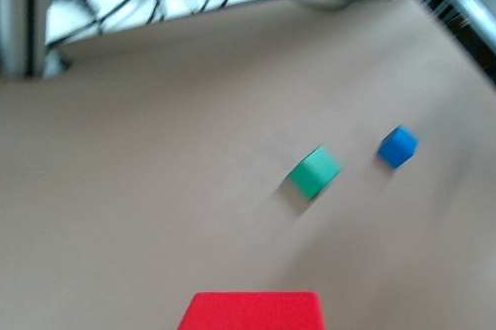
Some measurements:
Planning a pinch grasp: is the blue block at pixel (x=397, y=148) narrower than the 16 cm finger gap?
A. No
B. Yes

B.

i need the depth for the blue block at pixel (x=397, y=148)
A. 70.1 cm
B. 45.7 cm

A.

